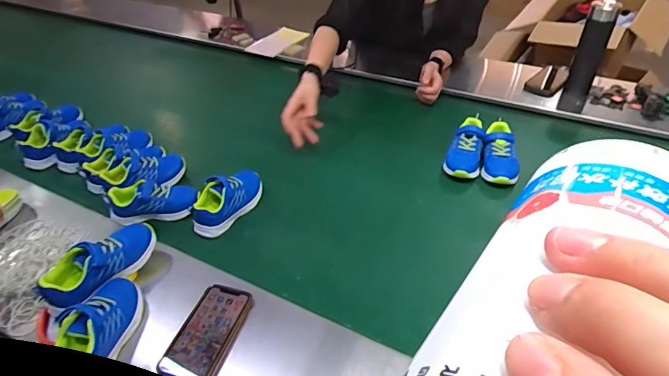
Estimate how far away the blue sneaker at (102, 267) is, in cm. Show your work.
Edge pixels: (39, 294), (155, 232)
Real size parallel to the image plane ≈ 20.6 cm
Size in pixels = √((155 - 39)² + (294 - 232)²) = 132 px
Focal length ≈ 420 px
Depth = focal length × real size / size in pixels = 420 × 20.6 / 132 = 65.5 cm
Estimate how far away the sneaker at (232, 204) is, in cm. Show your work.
Edge pixels: (193, 227), (258, 173)
Real size parallel to the image plane ≈ 16.4 cm
Size in pixels = √((258 - 193)² + (227 - 173)²) = 85 px
Depth = focal length × real size / size in pixels = 420 × 16.4 / 85 = 81.0 cm
